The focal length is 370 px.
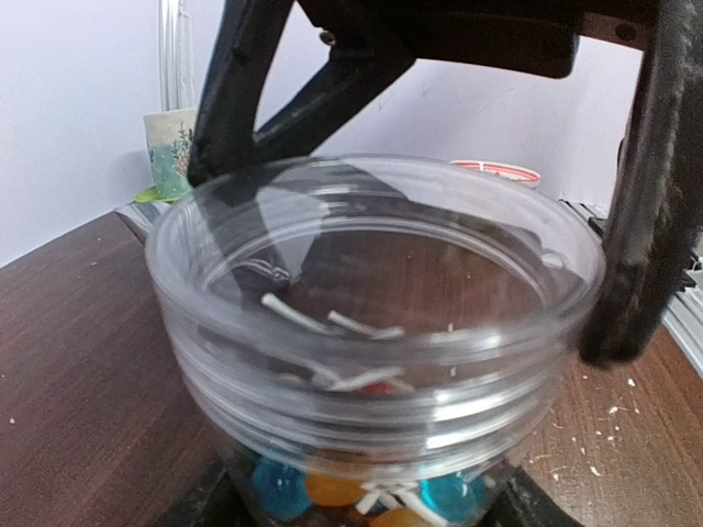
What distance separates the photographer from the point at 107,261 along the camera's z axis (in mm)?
325

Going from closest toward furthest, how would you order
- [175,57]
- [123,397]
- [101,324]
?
1. [123,397]
2. [101,324]
3. [175,57]

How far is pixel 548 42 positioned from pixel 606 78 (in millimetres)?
585

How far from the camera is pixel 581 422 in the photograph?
15.7cm

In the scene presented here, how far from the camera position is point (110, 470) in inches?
4.94

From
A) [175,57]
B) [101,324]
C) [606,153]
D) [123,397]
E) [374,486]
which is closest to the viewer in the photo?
[374,486]

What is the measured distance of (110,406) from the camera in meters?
0.160

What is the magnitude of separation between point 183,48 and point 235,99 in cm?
72.2

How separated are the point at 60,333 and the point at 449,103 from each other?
1.923 ft

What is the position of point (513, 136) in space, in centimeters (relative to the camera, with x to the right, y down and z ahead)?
(24.9, -22.5, 54.0)

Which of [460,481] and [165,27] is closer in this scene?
[460,481]

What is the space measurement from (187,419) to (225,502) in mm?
116

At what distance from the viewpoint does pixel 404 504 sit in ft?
0.202

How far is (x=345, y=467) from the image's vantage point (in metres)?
0.061

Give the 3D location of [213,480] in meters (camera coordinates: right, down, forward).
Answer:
(-0.031, 0.043, 0.065)

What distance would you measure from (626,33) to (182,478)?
0.218 meters

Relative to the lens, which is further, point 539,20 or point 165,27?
point 165,27

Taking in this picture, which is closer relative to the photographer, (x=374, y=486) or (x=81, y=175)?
(x=374, y=486)

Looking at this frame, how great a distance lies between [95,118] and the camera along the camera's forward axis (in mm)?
451

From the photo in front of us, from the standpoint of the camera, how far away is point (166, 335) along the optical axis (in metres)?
0.221

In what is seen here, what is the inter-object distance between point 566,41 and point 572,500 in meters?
0.166

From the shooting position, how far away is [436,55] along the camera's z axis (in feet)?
0.320

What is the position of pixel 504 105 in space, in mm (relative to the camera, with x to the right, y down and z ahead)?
(231, -271, 521)
